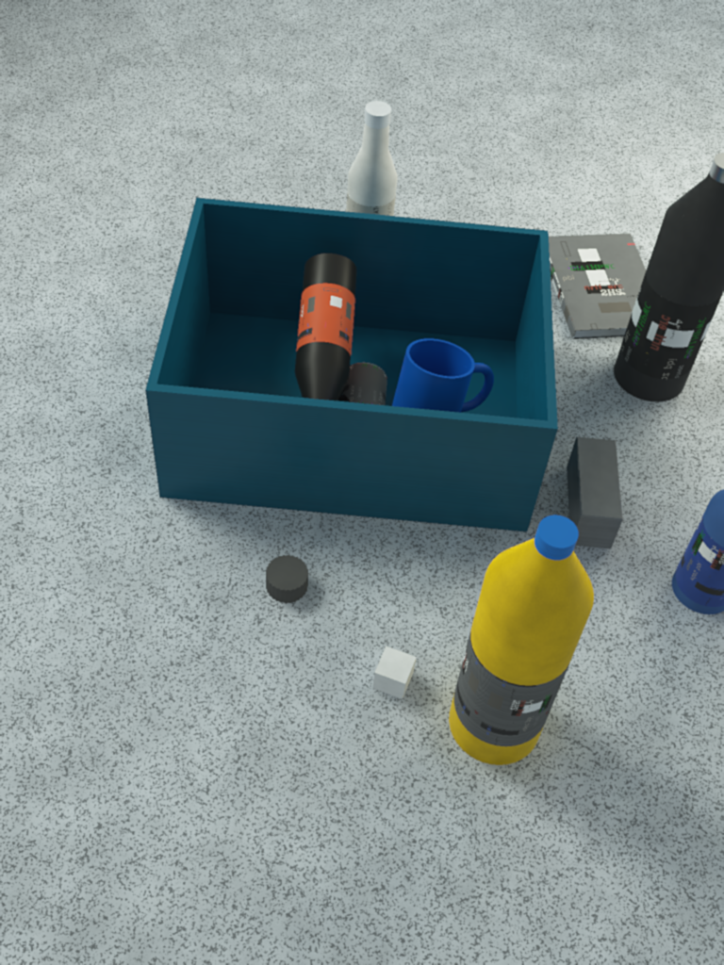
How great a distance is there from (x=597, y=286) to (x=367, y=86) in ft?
1.78

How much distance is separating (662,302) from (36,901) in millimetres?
870

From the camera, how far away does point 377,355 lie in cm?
136.8

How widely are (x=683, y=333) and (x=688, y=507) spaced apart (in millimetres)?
196

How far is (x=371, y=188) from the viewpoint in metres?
1.35

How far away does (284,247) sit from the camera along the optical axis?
51.47 inches

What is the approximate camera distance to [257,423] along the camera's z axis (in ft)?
3.65

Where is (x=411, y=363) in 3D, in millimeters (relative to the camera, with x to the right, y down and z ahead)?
(50, -119, 1125)

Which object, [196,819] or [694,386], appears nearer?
[196,819]

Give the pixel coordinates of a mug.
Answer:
(438, 387)

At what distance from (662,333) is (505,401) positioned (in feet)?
0.64

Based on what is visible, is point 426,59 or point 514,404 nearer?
point 514,404

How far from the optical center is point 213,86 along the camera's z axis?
170.8 centimetres

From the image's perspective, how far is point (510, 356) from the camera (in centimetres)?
138.0

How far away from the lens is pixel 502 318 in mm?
1368

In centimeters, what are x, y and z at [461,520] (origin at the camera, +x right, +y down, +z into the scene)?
(10.7, 4.1, 121.1)

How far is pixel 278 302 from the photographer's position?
1376 mm

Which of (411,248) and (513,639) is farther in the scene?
(411,248)
